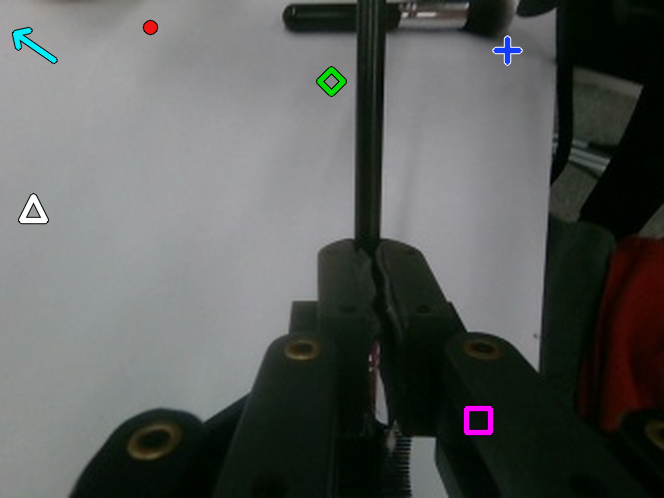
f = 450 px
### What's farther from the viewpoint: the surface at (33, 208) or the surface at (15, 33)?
The surface at (15, 33)

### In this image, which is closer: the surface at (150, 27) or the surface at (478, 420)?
The surface at (478, 420)

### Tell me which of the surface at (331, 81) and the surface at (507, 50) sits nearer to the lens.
The surface at (331, 81)

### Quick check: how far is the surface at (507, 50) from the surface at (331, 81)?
14.3 cm

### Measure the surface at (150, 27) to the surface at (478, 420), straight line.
30.7 cm

